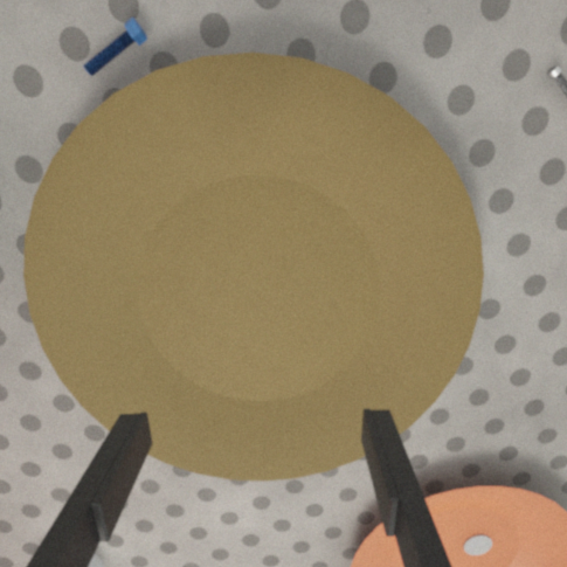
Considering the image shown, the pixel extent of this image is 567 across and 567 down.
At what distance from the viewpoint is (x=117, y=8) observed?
0.623 ft

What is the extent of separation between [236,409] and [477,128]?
225 millimetres

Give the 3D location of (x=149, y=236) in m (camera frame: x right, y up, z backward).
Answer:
(-0.077, 0.026, -0.223)

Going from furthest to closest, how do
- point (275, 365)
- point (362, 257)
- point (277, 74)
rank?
point (275, 365), point (362, 257), point (277, 74)

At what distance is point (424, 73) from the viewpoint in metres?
0.201

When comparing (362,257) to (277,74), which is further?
(362,257)

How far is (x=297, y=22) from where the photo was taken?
0.632 ft

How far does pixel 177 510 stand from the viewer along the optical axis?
0.993 ft

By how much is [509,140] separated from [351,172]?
0.090 metres

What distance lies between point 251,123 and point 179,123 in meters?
0.036

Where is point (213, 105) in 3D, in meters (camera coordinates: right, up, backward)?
(-0.034, 0.086, -0.191)

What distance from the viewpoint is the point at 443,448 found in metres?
0.286

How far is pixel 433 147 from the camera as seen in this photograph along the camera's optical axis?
0.633 ft

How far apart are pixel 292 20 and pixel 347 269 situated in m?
0.131

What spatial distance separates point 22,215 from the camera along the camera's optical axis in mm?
222

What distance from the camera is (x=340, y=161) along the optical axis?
0.205 meters

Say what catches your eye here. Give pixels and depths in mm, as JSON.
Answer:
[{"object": "plate", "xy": [253, 264], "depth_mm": 230}, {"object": "coin", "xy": [477, 544], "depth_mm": 314}, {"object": "bolt", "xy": [117, 47], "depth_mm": 189}]
